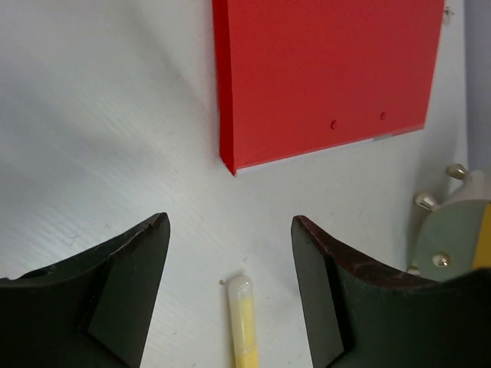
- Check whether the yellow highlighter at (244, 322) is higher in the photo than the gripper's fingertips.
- No.
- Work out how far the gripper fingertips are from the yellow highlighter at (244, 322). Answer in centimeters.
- Roughly 16.7 cm.
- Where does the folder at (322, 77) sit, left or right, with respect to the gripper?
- Right.
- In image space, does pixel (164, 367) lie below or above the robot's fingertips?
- Below.
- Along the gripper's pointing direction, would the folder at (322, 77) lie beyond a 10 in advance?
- No.
